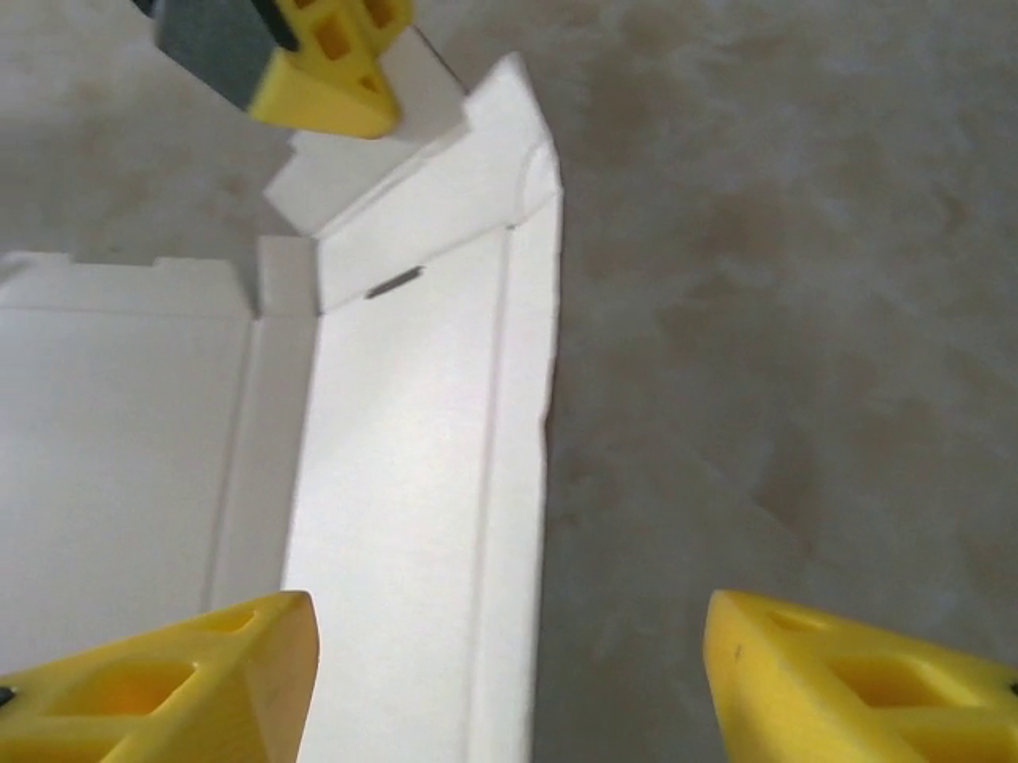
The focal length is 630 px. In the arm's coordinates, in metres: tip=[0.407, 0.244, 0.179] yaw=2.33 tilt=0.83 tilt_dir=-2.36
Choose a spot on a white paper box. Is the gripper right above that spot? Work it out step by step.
White paper box: pixel (358, 509)
Going straight down, the gripper lands at: (517, 627)
Gap right in the image ≈ -0.053 m
Gap up in the image ≈ 0.038 m
Image right, in the arm's axes = (cos(yaw), sin(yaw)) = (cos(2.33), sin(2.33)) = (-0.688, 0.725)
Image up, in the arm's axes = (-sin(yaw), cos(yaw)) = (-0.725, -0.688)
Move = gap right * image right + gap up * image up = -0.053 * (-0.688, 0.725) + 0.038 * (-0.725, -0.688) = (0.009, -0.065) m
Target = tip + move = (0.407, 0.244) + (0.009, -0.065) = (0.416, 0.179) m
Length of the move = sqrt(0.009^2 + (-0.065)^2) = 0.066 m
Lined up (within 0.02 m)? 0.066 >= 0.02, so no
